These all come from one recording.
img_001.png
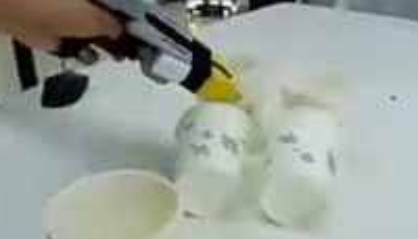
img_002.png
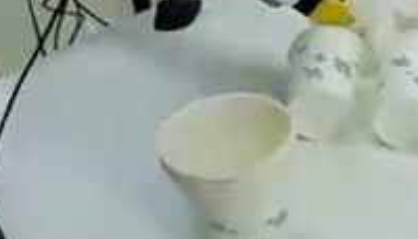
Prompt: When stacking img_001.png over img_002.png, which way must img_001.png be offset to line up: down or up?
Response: up

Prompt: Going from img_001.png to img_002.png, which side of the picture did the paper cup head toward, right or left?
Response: right

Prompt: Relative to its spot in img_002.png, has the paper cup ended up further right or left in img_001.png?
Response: left

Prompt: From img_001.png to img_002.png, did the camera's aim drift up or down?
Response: down

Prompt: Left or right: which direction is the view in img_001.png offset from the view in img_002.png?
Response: right

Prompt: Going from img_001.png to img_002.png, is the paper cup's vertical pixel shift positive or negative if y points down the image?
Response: negative

